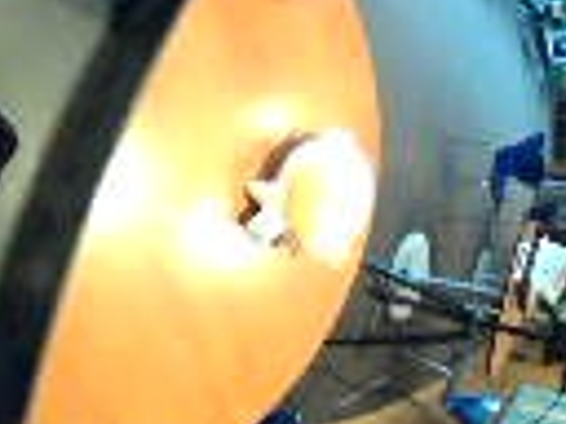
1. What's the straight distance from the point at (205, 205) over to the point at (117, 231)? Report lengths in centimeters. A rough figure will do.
Best guess: 10 cm.
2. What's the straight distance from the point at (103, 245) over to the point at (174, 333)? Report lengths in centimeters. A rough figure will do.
Best guess: 12 cm.
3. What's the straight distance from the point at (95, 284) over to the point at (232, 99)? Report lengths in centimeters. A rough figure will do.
Best guess: 24 cm.
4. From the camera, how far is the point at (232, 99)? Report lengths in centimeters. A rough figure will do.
Looks like 36 cm.
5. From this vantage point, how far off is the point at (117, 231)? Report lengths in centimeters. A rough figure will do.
About 28 cm.
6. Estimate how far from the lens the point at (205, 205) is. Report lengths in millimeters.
Looks like 340 mm.
